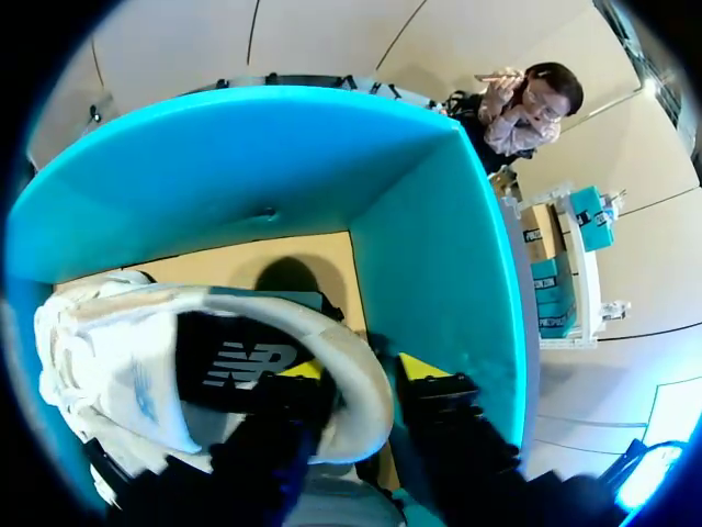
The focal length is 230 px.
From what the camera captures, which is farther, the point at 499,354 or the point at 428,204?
the point at 428,204

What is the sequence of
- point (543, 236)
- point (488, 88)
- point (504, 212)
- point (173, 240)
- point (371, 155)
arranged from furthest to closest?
point (543, 236), point (488, 88), point (504, 212), point (173, 240), point (371, 155)

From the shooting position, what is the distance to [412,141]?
0.270ft

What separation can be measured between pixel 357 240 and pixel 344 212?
0.115 ft

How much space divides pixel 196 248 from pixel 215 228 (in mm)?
39

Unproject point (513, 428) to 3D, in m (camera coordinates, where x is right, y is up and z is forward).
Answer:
(0.063, -0.068, 0.066)

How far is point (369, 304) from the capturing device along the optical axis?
178 millimetres

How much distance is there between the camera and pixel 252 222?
13.0cm

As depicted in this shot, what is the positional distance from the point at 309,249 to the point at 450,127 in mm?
138

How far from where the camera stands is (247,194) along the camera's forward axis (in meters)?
0.097

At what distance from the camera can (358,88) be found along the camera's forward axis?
1.270 meters

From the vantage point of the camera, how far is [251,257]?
0.530 ft

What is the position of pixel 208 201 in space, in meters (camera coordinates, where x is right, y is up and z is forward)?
(-0.077, 0.033, 0.090)

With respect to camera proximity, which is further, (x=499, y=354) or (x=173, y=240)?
(x=173, y=240)

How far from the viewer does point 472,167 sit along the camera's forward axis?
7.6 centimetres

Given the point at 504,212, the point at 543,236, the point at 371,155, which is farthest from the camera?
the point at 543,236

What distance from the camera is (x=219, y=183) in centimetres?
8.1

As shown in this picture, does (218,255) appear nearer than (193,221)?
No

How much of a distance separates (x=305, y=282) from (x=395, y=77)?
5.631 feet

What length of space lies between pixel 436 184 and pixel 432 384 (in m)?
0.083

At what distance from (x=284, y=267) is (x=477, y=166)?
14.8cm

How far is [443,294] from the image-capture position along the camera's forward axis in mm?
100

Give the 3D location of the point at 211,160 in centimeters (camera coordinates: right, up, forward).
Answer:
(-5.7, 4.0, 6.4)
